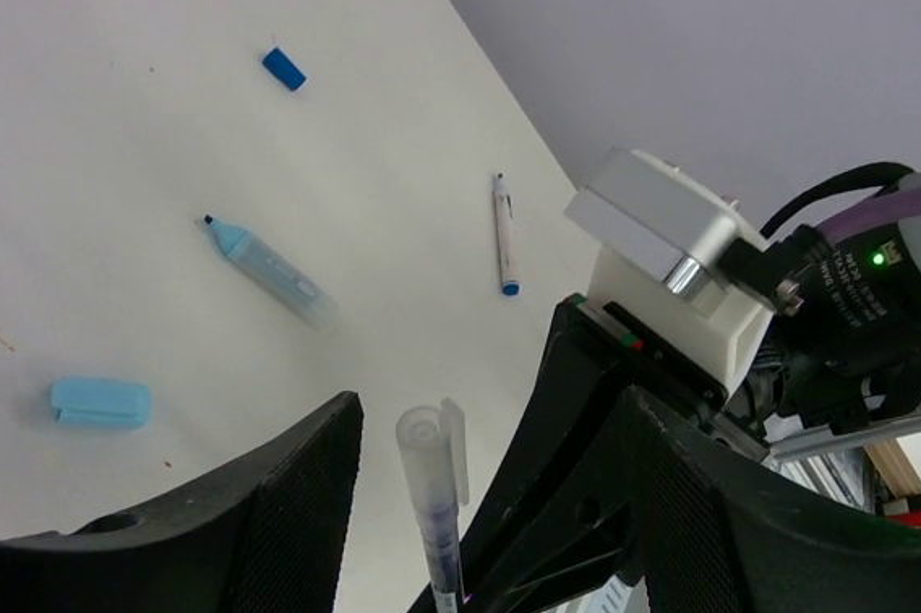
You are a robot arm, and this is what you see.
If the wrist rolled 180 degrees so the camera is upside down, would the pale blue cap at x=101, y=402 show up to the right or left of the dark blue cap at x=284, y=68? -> right
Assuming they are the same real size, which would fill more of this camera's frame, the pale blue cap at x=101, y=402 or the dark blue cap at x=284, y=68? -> the pale blue cap
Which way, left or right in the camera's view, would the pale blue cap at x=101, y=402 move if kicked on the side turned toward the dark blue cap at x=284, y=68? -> left
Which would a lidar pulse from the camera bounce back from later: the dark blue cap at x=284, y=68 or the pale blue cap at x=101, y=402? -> the dark blue cap
